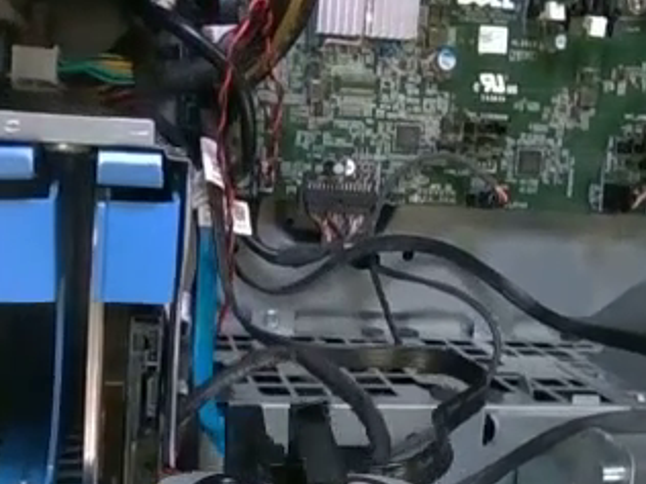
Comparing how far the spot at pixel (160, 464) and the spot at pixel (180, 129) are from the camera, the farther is the spot at pixel (180, 129).
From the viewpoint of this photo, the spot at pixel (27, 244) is 8 inches away.
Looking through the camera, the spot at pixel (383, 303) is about 14 inches away.
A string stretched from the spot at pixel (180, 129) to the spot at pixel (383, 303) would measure 5 inches.
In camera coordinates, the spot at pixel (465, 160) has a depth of 14 inches.
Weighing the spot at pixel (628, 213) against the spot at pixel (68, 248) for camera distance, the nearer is the spot at pixel (68, 248).
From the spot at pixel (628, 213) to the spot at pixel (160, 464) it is 11 inches.
